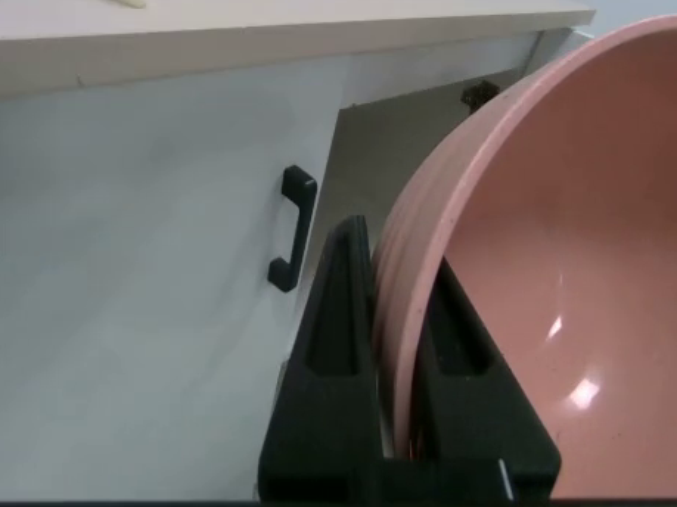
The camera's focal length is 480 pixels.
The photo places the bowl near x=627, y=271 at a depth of 16.2 centimeters.
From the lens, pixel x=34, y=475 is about 31.0 centimeters away.
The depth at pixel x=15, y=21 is 17.6 centimeters.
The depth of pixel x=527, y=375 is 16.2 centimeters.
